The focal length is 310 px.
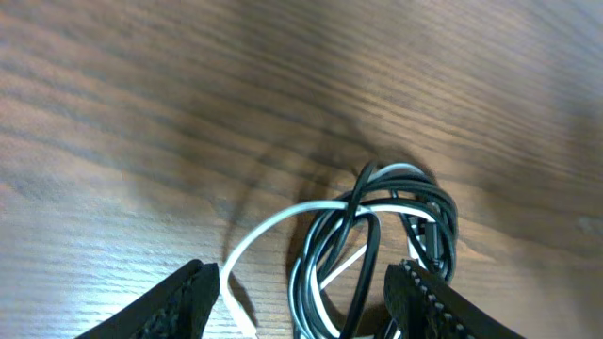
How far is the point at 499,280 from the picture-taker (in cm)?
23.4

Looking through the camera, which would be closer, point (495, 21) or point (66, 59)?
point (66, 59)

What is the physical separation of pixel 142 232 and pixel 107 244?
0.015 metres

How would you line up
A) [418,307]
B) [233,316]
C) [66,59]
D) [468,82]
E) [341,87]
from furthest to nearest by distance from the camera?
[468,82], [341,87], [233,316], [66,59], [418,307]

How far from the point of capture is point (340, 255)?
0.182 metres

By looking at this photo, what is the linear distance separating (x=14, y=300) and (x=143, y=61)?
115mm

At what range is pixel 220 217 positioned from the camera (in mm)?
156

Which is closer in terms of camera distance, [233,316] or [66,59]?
[66,59]

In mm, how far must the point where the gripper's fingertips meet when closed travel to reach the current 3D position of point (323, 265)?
69

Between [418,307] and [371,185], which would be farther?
[371,185]

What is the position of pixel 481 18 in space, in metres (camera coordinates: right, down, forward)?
(0.130, -0.110, 0.220)

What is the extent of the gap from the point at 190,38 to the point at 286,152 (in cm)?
7.4

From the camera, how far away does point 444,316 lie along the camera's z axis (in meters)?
0.067

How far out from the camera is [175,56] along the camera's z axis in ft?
0.480

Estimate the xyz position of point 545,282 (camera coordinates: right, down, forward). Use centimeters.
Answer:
(20.4, 9.5, 25.5)

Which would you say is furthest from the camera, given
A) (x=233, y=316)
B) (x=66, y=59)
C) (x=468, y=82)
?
(x=468, y=82)

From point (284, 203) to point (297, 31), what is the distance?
3.75 inches

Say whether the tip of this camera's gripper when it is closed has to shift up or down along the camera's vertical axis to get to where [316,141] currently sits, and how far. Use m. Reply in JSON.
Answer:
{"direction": "up", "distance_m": 0.050}

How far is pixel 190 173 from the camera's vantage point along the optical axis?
150 millimetres

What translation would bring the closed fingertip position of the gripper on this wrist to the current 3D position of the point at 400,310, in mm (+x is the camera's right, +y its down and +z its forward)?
(31, 9, -2)

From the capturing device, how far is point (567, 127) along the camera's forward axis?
261 millimetres

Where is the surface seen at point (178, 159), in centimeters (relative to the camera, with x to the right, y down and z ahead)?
(-6.1, -0.5, 14.8)

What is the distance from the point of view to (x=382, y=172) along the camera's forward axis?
0.171m

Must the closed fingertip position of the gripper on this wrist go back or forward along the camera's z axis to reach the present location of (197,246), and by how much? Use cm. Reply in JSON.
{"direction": "forward", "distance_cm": 5.7}

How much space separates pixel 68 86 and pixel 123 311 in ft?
0.376

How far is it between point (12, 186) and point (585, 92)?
404 millimetres

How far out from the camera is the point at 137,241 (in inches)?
5.59
